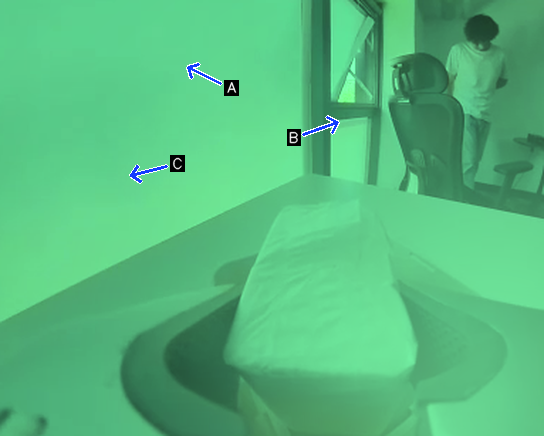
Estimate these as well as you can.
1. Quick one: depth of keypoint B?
Around 119.9 cm.
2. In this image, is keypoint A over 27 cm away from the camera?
Yes.
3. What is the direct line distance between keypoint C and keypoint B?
Around 113.3 cm.
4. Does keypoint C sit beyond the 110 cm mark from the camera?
No.
